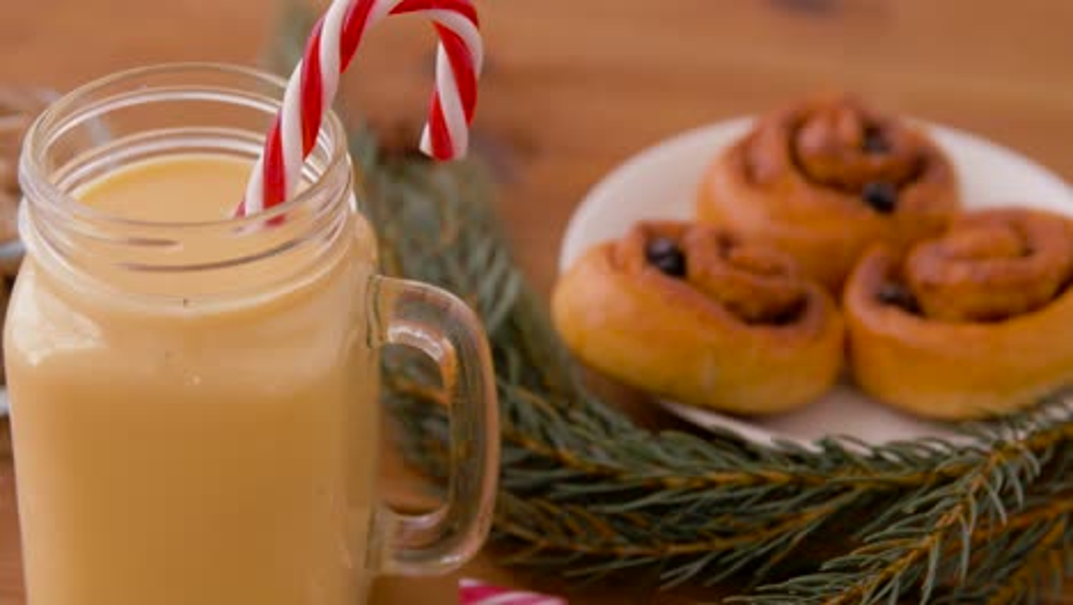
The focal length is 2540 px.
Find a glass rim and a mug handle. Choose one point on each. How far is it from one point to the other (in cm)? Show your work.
Glass rim: at (88, 90), depth ≈ 54.4 cm
Mug handle: at (466, 427), depth ≈ 58.1 cm
Difference in the image plane ≈ 10.9 cm
Depth difference = 58.1 − 54.4 = 3.7 cm
Distance = √(difference in the image plane² + depth difference²) = √(10.9² + 3.7²) = 11.5 cm
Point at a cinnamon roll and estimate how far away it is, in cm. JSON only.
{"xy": [702, 319], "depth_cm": 65.9}
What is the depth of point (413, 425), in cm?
65.5
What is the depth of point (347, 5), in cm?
51.8
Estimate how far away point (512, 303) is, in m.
0.68
